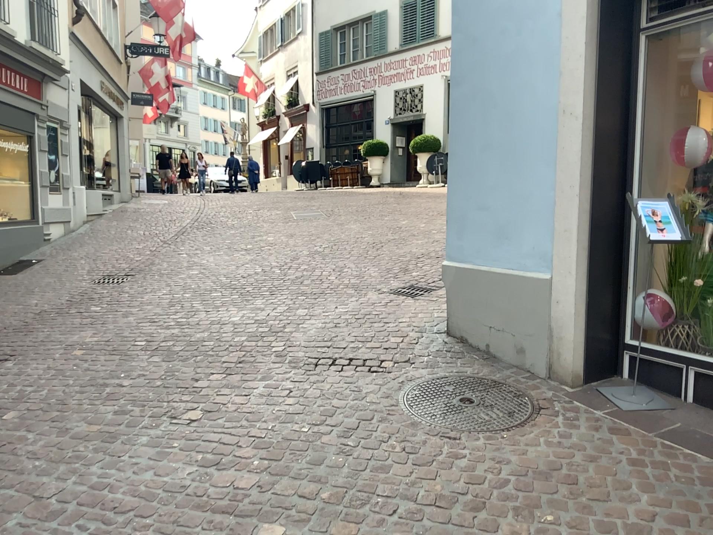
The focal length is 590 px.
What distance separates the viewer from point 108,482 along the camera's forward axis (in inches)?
102

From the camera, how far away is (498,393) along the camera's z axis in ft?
11.2

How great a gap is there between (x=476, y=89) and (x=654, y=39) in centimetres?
108

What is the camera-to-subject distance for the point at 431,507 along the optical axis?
7.54 ft

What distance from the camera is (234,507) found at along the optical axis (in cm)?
235

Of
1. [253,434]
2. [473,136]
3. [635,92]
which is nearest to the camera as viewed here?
[253,434]

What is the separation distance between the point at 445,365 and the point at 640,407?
1.16 meters

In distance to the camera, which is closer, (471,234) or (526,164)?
(526,164)

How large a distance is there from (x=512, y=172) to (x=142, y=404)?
265 centimetres

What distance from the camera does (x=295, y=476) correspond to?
8.43 feet

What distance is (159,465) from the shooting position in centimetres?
271

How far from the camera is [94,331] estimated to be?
4.98 meters

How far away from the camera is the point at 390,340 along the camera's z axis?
4.36 m

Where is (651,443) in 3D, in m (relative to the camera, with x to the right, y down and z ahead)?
(1.40, 0.81, 2.74)

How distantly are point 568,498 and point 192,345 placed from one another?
298cm

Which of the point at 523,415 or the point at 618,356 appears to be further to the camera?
the point at 618,356

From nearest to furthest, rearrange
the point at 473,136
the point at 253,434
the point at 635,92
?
1. the point at 253,434
2. the point at 635,92
3. the point at 473,136

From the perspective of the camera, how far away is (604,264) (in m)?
3.52

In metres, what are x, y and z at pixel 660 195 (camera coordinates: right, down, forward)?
(2.02, -0.47, 3.86)

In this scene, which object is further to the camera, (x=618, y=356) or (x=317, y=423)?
(x=618, y=356)

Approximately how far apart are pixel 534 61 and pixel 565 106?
0.38 metres

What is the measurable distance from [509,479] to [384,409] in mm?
900

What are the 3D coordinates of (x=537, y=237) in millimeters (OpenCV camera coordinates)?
(1127, -186, 3566)
